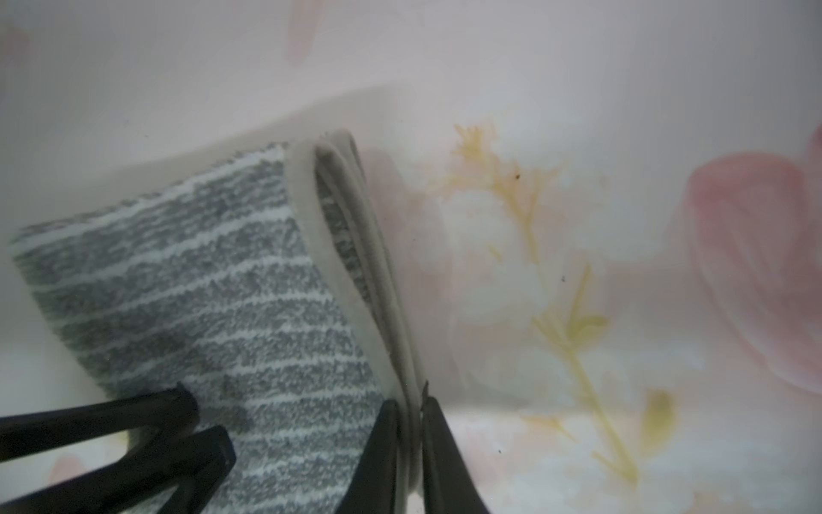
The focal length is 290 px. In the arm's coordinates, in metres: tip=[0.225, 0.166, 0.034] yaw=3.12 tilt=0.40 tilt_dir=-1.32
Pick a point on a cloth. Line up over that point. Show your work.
Cloth: at (215, 286)
Where the gripper would land: (408, 417)
Offset right in the image ≈ -0.067 m
Offset up in the image ≈ 0.039 m
Image right, in the arm's axes = (cos(yaw), sin(yaw)) = (cos(3.12), sin(3.12)) = (-1.000, 0.022)
Image up, in the arm's axes = (-sin(yaw), cos(yaw)) = (-0.022, -1.000)
Move = offset right * image right + offset up * image up = -0.067 * (-1.000, 0.022) + 0.039 * (-0.022, -1.000) = (0.066, -0.040) m
Goal = tip + move = (0.225, 0.166) + (0.066, -0.040) = (0.291, 0.126) m
Length of the move = sqrt(0.066^2 + (-0.040)^2) = 0.077 m
Already lined up (within 0.02 m)? 0.077 >= 0.02, so no
